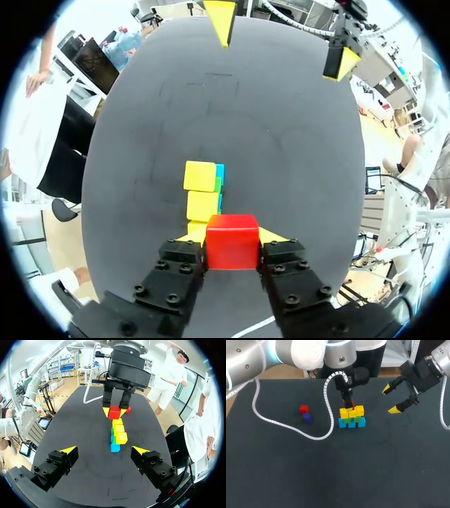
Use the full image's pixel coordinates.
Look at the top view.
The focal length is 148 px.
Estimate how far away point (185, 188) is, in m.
0.149
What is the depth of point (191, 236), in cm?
8.6
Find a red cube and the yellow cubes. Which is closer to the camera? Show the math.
Red cube: pixel (232, 243), depth ~ 8.2 cm
Yellow cubes: pixel (201, 205), depth ~ 14.8 cm
Depths: 8.2 < 14.8
Answer: red cube
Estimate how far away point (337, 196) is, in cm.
24.5
